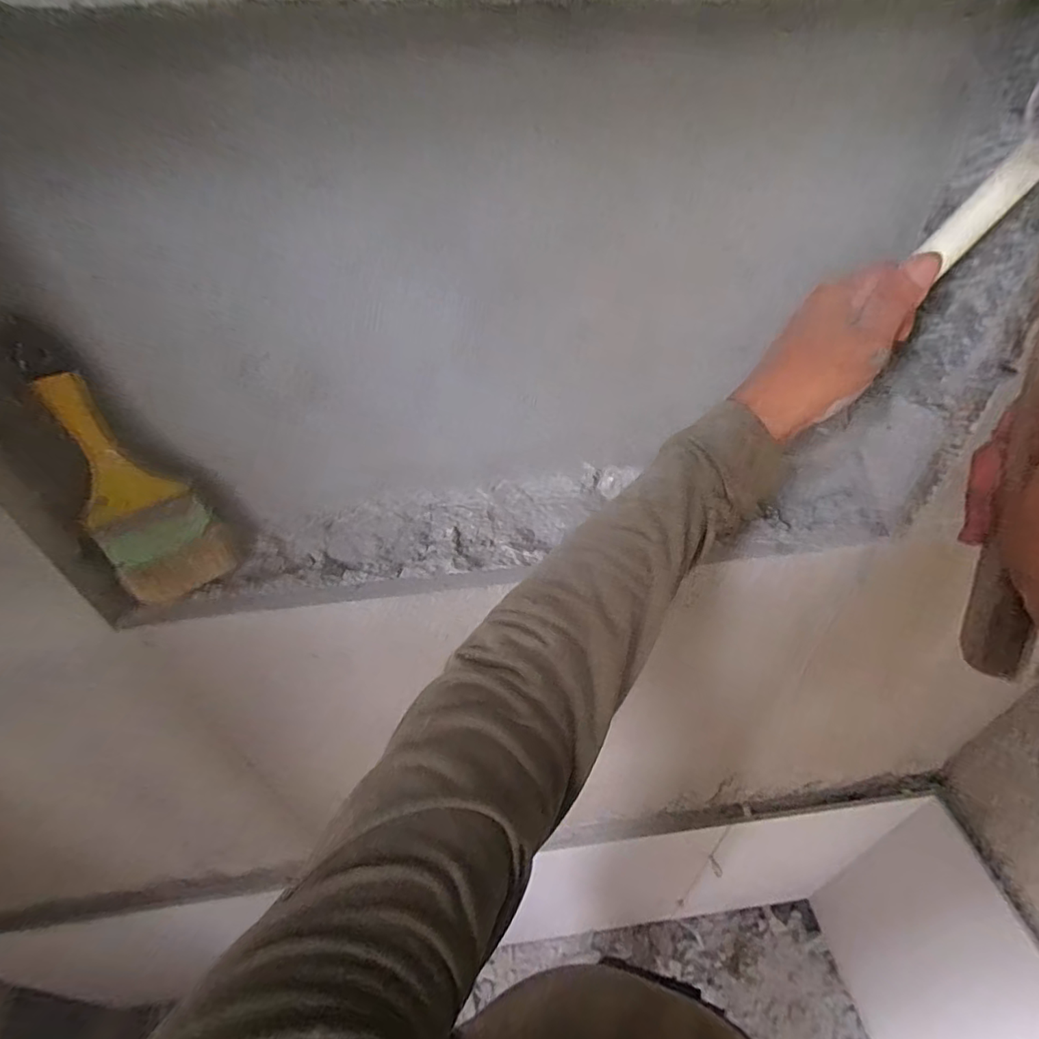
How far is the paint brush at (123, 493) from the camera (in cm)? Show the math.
Edges: (31, 382), (223, 576)
Physical span across the line of sight: about 20.0 cm
Apparent span = sqrt((223 - 31)^2 + (576 - 382)^2) = 273 px
Focal length: about 540 px
Distance from the camera = focal length * physical span / apparent span = 540 * 20.0 / 273 = 39.6 cm
